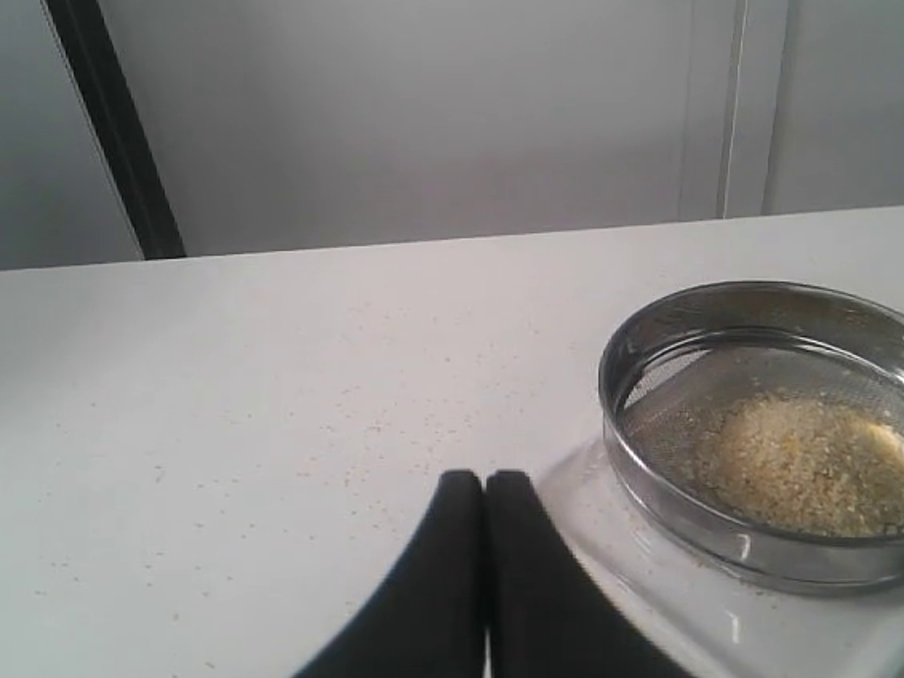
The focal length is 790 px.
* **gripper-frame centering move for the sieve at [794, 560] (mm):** right: 146 and down: 161
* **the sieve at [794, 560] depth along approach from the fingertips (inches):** 7.9
